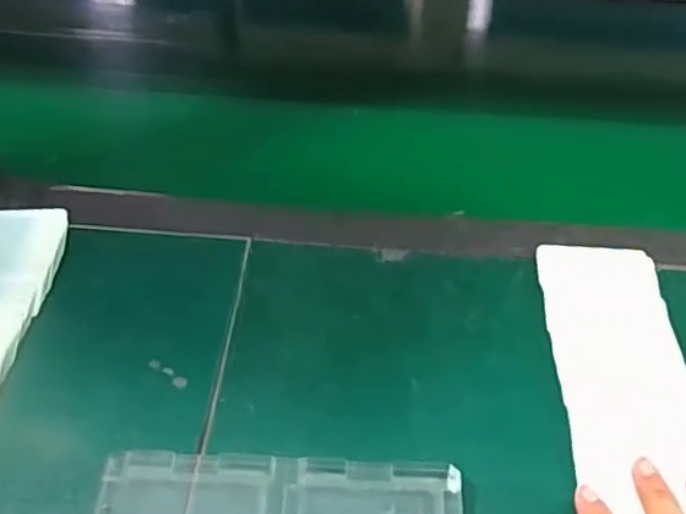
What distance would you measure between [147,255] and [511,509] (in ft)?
1.057

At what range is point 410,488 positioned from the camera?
414 millimetres

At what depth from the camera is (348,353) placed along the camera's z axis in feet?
1.641

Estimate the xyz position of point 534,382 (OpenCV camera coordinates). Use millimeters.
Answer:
(127, 83, 478)

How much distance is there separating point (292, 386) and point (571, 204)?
0.480 meters

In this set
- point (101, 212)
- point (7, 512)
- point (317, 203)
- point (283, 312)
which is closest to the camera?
point (7, 512)

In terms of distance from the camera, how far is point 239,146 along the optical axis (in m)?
0.761

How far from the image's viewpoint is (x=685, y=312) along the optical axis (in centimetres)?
51.8

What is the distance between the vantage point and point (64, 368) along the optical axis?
48.9 cm

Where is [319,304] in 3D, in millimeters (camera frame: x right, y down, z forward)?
(-17, 35, 531)

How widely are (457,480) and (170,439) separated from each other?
180 millimetres

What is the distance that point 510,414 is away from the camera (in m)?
0.462

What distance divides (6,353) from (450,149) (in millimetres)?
527

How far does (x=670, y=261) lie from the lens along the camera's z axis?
0.553m

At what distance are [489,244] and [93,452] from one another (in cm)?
31.9

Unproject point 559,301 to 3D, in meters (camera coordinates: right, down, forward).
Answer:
(0.155, 0.033, 0.522)

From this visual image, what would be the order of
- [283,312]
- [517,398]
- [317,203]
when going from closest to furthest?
1. [517,398]
2. [283,312]
3. [317,203]

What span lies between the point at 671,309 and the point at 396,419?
22.0cm

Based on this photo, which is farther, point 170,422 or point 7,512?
point 170,422

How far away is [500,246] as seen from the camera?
56.6 cm

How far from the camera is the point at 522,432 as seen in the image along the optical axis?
1.484 ft

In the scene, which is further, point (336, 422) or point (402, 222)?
point (402, 222)

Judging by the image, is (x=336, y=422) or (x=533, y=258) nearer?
(x=336, y=422)
